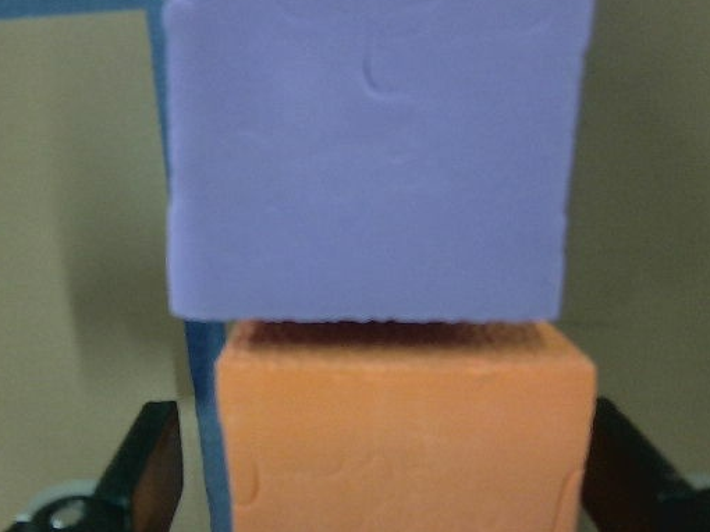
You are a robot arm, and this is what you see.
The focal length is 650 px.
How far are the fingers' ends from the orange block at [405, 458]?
About 5.6 cm.
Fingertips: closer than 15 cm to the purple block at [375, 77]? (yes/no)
yes
